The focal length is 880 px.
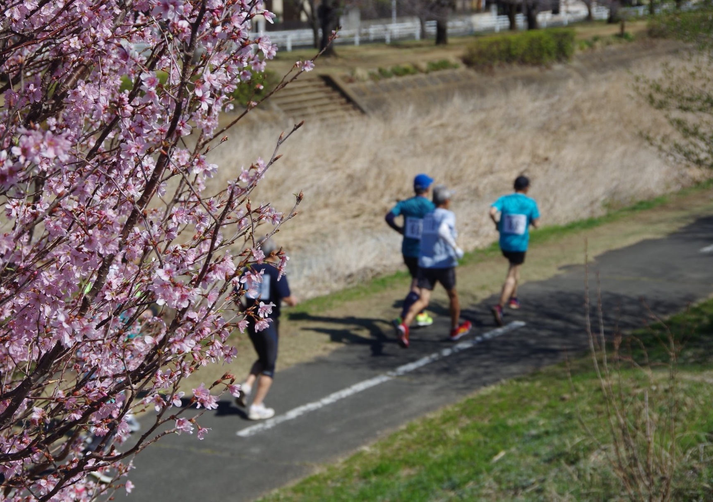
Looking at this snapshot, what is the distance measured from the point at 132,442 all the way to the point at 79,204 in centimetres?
551

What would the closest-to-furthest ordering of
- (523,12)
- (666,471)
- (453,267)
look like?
(666,471), (453,267), (523,12)

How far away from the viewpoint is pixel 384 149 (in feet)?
66.3

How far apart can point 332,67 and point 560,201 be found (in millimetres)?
15752

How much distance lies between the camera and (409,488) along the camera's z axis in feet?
22.7

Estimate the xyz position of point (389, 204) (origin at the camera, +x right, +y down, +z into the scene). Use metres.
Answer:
(0.65, -0.92, 17.27)

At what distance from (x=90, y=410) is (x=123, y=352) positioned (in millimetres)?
259

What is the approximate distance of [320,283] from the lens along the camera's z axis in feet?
44.3

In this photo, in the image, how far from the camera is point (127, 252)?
3209mm

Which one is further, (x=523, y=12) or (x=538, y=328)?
(x=523, y=12)

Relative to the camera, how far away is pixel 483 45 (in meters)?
35.2

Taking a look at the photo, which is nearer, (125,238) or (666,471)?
(125,238)

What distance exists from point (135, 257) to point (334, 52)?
117 ft

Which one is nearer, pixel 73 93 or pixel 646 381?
pixel 73 93

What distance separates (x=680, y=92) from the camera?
11391 millimetres

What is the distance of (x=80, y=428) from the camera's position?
3445 mm

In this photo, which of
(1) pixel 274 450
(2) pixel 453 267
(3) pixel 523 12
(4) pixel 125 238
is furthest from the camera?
(3) pixel 523 12

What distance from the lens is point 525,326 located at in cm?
1117

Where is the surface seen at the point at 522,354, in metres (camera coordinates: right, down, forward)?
(1.91, 1.20, 10.16)

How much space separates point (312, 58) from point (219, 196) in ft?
2.45

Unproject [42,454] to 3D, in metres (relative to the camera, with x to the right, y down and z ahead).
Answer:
(-1.27, 0.82, 3.56)

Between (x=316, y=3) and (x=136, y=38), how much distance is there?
38183 mm

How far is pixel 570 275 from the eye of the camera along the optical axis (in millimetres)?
13766
